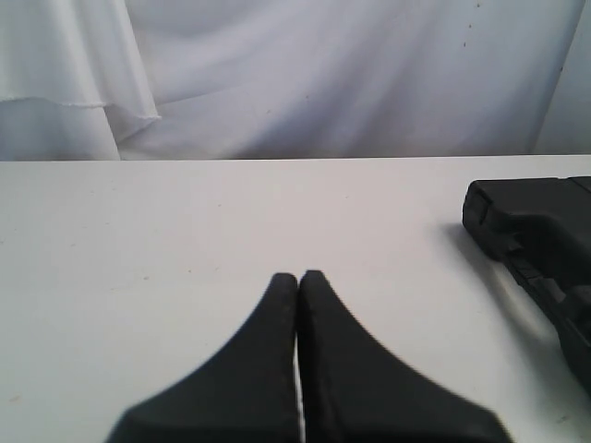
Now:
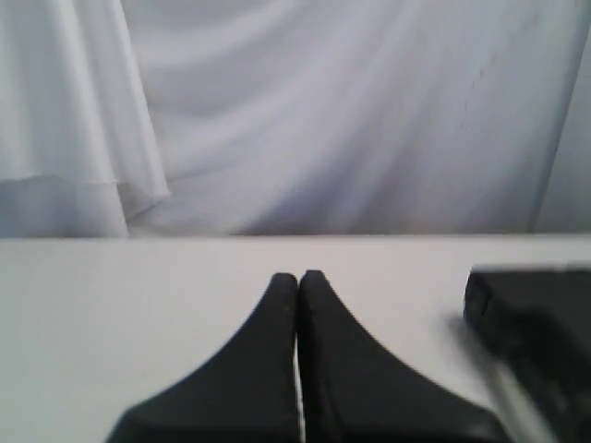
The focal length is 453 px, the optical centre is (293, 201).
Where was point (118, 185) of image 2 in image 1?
[105, 107]
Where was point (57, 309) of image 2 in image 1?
[51, 226]
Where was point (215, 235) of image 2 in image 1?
[209, 160]
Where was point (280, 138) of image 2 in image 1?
[273, 56]
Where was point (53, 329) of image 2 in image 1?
[48, 244]
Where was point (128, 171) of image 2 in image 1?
[115, 91]
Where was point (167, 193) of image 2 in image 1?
[157, 116]
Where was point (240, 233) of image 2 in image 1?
[233, 156]
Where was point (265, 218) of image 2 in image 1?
[259, 142]
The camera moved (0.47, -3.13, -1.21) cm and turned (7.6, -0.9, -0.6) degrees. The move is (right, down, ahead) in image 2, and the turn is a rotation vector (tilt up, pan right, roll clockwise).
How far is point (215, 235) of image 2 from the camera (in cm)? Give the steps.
Match in image 1: (209, 160)
Lens distortion: small
Corrected for the turn = (209, 160) rotated by (-7.6, 0.9, 0.6) degrees = (217, 219)
Parallax in y = 219 - 235 = -16 px
Pixels from centre = 219 - 201 = 18 px
Depth = (focal length × move down - pixels from centre × move ahead) / parallax = (453 × (-3.13) - 18 × (-1.21)) / (-16) = (-1417.89 - (-21.78)) / (-16) = -1396.11 / (-16) = 87.3 cm
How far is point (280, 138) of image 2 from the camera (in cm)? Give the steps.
Match in image 1: (273, 56)
Lens distortion: small
Corrected for the turn = (273, 56) rotated by (-7.6, 0.9, 0.6) degrees = (282, 120)
Parallax in y = 120 - 138 = -18 px
Pixels from centre = 120 - 201 = -81 px
Depth = (focal length × move down - pixels from centre × move ahead) / parallax = (453 × (-3.13) - (-81) × (-1.21)) / (-18) = (-1417.89 - 98.01) / (-18) = -1515.9 / (-18) = 84.2 cm
